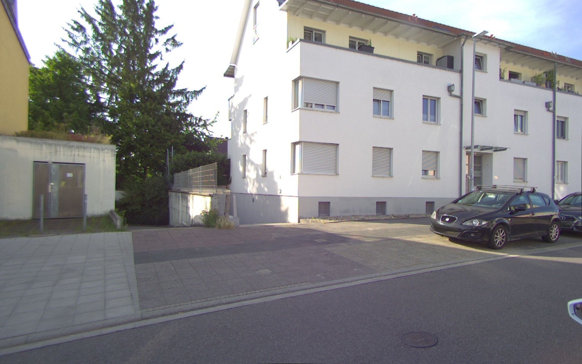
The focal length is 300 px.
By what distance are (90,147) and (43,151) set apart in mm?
1414

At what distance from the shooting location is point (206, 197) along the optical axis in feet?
37.2

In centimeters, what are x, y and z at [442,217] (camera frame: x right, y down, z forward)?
(401, 85, 802)

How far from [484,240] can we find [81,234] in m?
10.3

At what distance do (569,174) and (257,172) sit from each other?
67.0ft

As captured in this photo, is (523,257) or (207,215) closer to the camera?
(523,257)

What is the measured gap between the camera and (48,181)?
424 inches

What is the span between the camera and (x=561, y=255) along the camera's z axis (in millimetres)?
6702

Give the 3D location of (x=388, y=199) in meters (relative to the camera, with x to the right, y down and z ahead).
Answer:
(4.70, 0.70, 14.68)

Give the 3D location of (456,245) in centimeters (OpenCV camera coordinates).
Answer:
(411, 148, 751)

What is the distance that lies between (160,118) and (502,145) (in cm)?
2392

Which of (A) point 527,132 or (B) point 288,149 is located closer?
(B) point 288,149

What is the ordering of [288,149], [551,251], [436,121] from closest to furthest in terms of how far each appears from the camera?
[551,251] → [288,149] → [436,121]

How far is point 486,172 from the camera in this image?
1729 centimetres

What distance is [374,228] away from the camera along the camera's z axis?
9.47 meters

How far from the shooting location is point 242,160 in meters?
19.2

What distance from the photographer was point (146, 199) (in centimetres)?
2222

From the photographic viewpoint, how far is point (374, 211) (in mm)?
14570

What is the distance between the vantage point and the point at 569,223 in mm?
9666

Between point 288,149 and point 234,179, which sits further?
point 234,179

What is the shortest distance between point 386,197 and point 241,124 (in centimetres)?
1005

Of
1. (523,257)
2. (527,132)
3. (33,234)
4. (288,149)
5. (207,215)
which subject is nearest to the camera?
(523,257)

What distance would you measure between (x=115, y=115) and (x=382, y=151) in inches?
791
